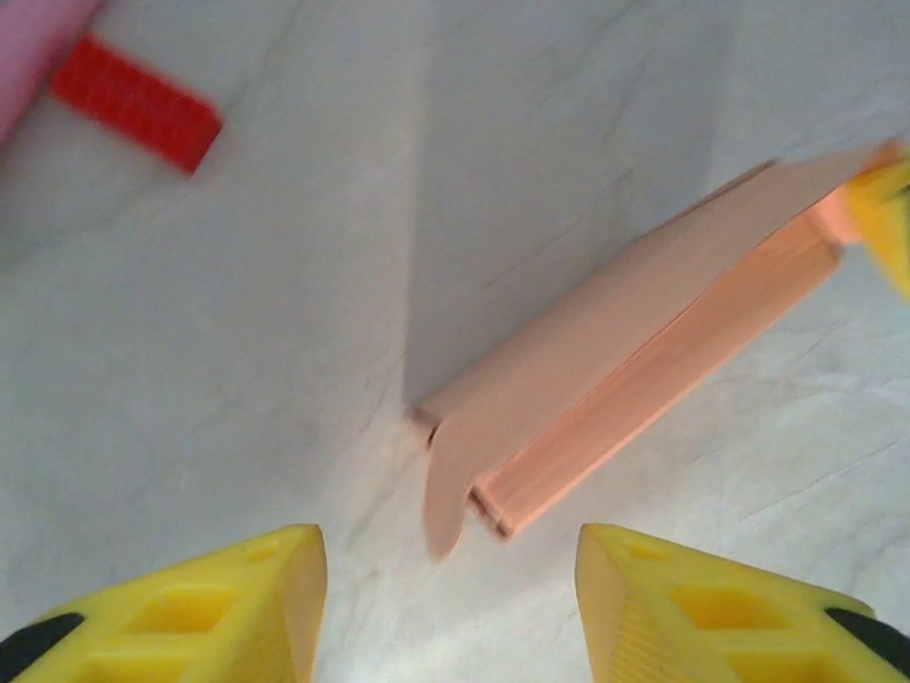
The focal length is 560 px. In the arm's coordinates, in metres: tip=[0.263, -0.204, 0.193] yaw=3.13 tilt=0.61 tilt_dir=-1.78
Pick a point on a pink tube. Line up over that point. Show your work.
Pink tube: pixel (39, 29)
Where the gripper would land: (399, 471)
Offset right in the picture ≈ -0.157 m
Offset up in the picture ≈ 0.192 m
Picture right, in the arm's axes = (cos(yaw), sin(yaw)) = (cos(3.13), sin(3.13)) = (-1.000, 0.012)
Picture up, in the arm's axes = (-sin(yaw), cos(yaw)) = (-0.012, -1.000)
Move = offset right * picture right + offset up * picture up = -0.157 * (-1.000, 0.012) + 0.192 * (-0.012, -1.000) = (0.155, -0.194) m
New position = tip + move = (0.263, -0.204) + (0.155, -0.194) = (0.418, -0.398) m
Distance to move = sqrt(0.155^2 + (-0.194)^2) = 0.248 m
Lined up already (within 0.02 m)? 0.248 >= 0.02, so no
